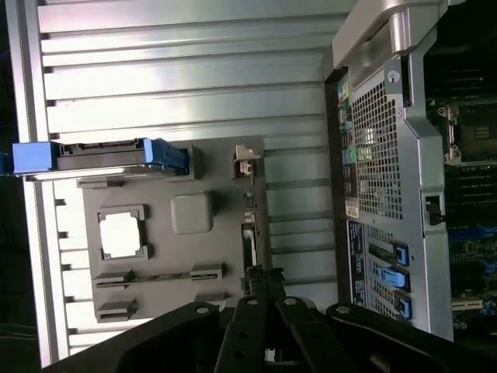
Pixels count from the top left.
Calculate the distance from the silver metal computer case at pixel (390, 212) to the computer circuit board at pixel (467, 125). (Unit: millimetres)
197 millimeters.

